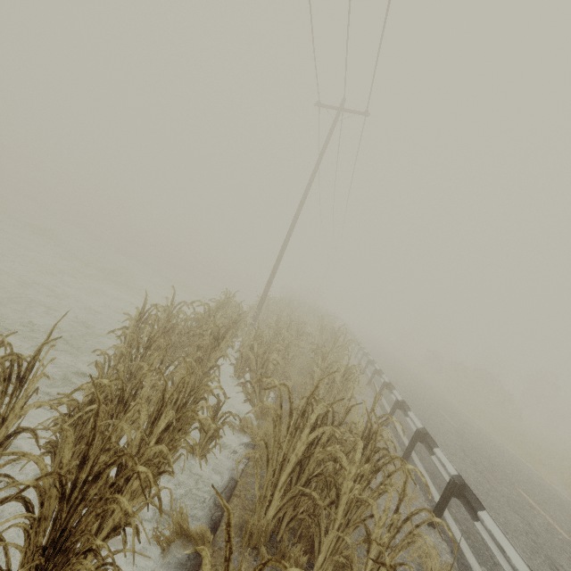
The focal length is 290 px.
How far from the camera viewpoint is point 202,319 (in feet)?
23.9

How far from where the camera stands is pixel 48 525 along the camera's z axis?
1.99 metres

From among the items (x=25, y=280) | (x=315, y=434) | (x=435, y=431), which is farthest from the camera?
(x=435, y=431)

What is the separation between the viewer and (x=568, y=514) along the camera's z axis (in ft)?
27.5

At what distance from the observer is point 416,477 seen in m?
6.45

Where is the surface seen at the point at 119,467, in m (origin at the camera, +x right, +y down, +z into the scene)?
(-1.43, 1.57, 2.46)

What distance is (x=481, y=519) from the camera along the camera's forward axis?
4.35 meters

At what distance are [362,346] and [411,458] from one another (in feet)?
40.7

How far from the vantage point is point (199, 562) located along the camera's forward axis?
117 inches

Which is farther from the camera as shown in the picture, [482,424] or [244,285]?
[244,285]

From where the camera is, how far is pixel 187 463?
176 inches

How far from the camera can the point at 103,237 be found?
21375 mm

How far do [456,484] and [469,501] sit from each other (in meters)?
0.29

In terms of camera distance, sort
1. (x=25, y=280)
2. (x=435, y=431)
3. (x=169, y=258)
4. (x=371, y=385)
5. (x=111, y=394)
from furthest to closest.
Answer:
(x=169, y=258)
(x=371, y=385)
(x=435, y=431)
(x=25, y=280)
(x=111, y=394)

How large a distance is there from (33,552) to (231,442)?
3.80m

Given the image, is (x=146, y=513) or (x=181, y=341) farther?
(x=181, y=341)

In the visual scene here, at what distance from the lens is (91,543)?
1.91 metres

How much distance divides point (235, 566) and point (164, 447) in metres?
1.63

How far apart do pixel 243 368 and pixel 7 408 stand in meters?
5.47

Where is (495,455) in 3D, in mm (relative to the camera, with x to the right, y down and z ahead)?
(8003, 6474, 10875)

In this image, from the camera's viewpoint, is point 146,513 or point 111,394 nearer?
point 111,394
